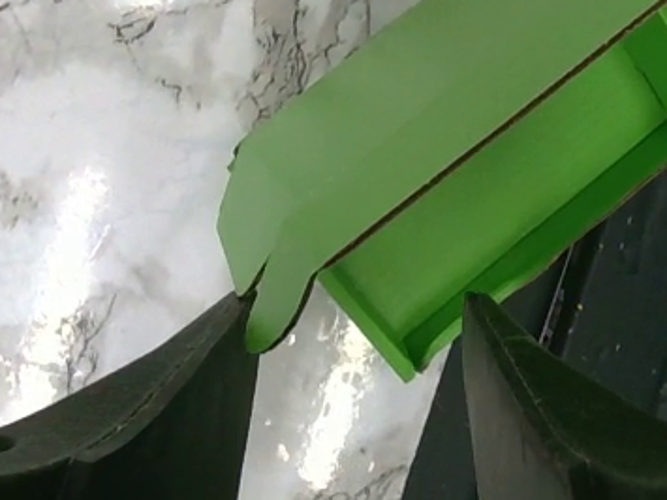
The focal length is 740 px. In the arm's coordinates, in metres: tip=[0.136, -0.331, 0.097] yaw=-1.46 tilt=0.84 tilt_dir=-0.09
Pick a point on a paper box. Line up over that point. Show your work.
Paper box: at (500, 117)
Going straight down, the gripper lands at: (315, 261)
Error right in the image ≈ 0.016 m
Error up in the image ≈ 0.035 m
Image right, in the arm's axes = (cos(yaw), sin(yaw)) = (cos(-1.46), sin(-1.46)) = (0.111, -0.994)
Image up, in the arm's axes = (-sin(yaw), cos(yaw)) = (0.994, 0.111)
Move = error right × image right + error up × image up = 0.016 × (0.111, -0.994) + 0.035 × (0.994, 0.111) = (0.037, -0.012) m
Goal = tip + move = (0.136, -0.331) + (0.037, -0.012) = (0.173, -0.343) m
Length of the move = √(0.037² + (-0.012)²) = 0.039 m
Lined up to begin with (within 0.02 m)? 0.039 ≥ 0.02, so no
